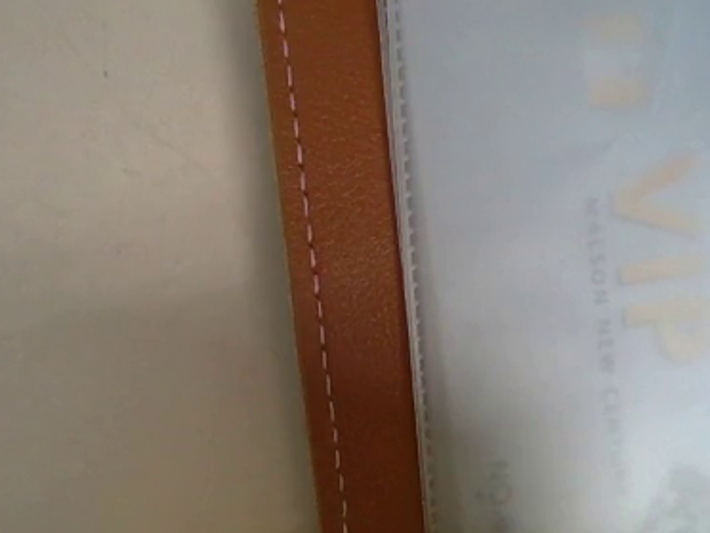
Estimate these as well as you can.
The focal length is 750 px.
how far apart the frosted sleeve at column 596, row 325 and the card holder at column 338, row 325
[mm]
32 mm
What's the depth of the card holder at column 338, row 325 in this frame in mm?
87 mm
does the camera sit more than 45 mm from the spot at pixel column 142, row 232
yep
Need depth of the frosted sleeve at column 596, row 325 from the camera. [mm]
92 mm
Does the gap between the lens and the spot at pixel column 615, row 293 exceed 40 mm?
yep
please estimate depth for the spot at pixel column 172, row 81
[mm]
92 mm
